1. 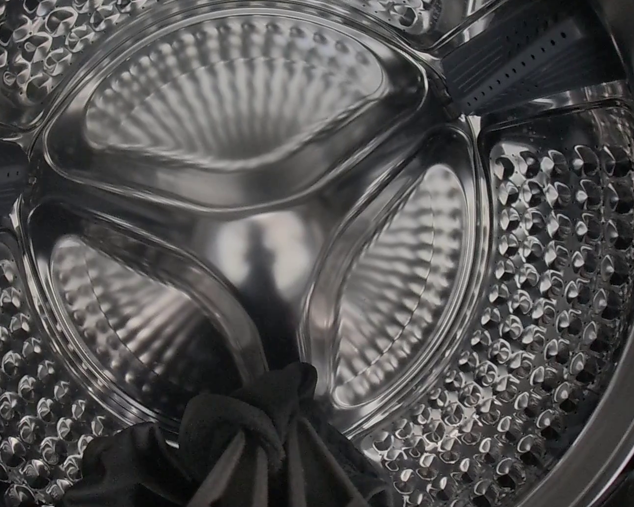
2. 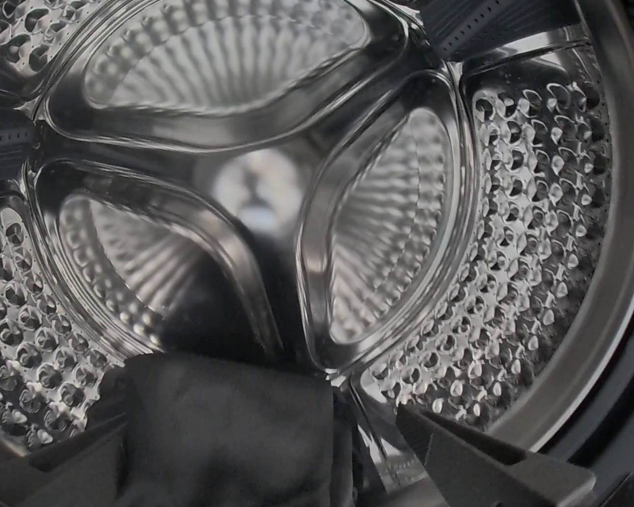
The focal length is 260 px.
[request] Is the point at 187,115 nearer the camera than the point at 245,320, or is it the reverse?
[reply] The point at 187,115.
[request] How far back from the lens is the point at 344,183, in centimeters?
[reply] 25.3 cm.
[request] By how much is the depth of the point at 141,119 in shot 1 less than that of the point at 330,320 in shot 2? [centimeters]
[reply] 13.4 cm.
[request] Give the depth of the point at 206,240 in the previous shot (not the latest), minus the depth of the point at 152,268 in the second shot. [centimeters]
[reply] -4.0 cm.
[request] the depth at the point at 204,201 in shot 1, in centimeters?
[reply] 18.6 cm.
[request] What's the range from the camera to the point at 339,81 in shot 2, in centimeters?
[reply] 21.1 cm.
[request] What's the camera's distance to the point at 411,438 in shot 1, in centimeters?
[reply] 22.9 cm.
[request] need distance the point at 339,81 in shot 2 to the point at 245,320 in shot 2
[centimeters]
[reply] 26.5 cm.
